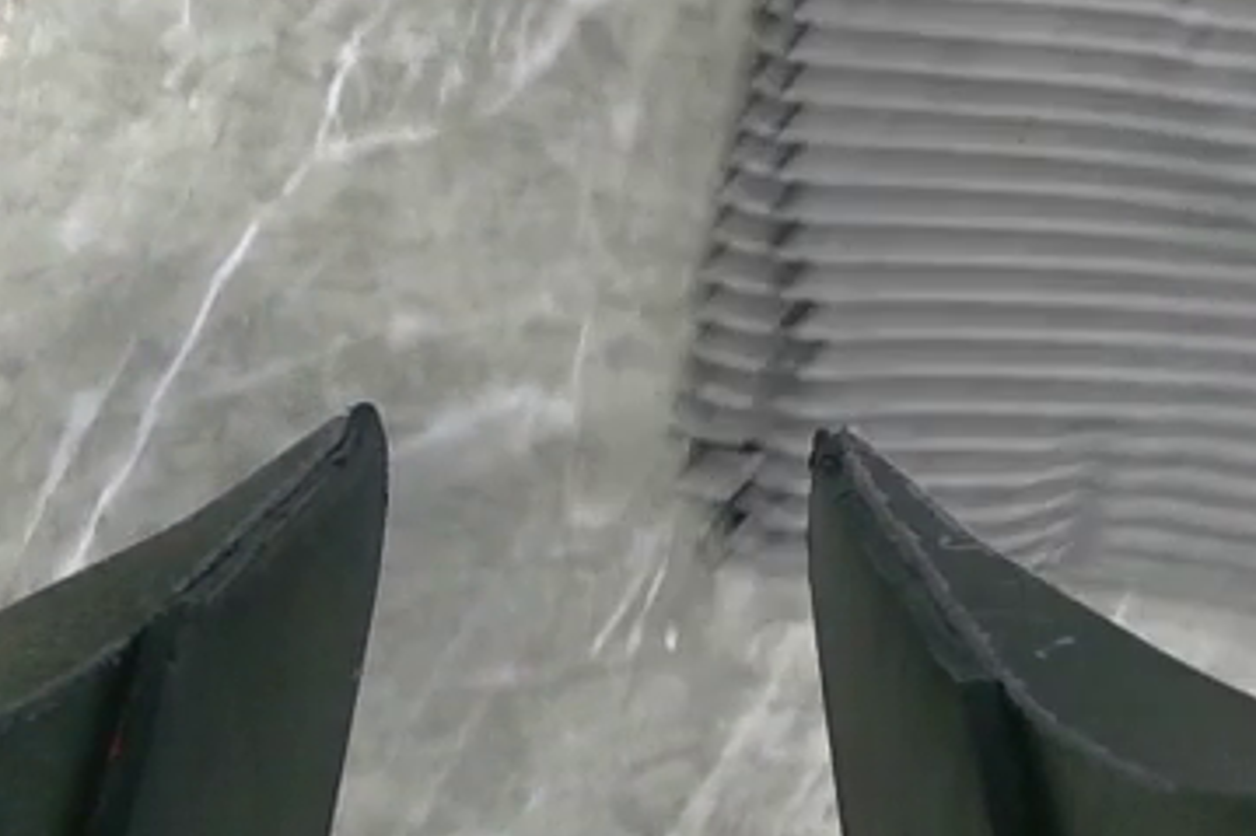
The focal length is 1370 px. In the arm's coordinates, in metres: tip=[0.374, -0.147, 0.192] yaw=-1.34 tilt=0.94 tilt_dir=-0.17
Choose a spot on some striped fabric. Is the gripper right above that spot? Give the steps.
Striped fabric: at (1100, 152)
Going straight down, the gripper lands at: (247, 337)
Error right in the picture ≈ 0.251 m
Error up in the picture ≈ 0.051 m
Picture right, in the arm's axes = (cos(yaw), sin(yaw)) = (cos(-1.34), sin(-1.34)) = (0.229, -0.973)
Picture up, in the arm's axes = (-sin(yaw), cos(yaw)) = (0.973, 0.229)
Move = error right × picture right + error up × picture up = 0.251 × (0.229, -0.973) + 0.051 × (0.973, 0.229) = (0.107, -0.233) m
New position = tip + move = (0.374, -0.147) + (0.107, -0.233) = (0.481, -0.380) m
Distance to move = √(0.107² + (-0.233)²) = 0.256 m
Lined up (within 0.02 m)? 0.256 ≥ 0.02, so no
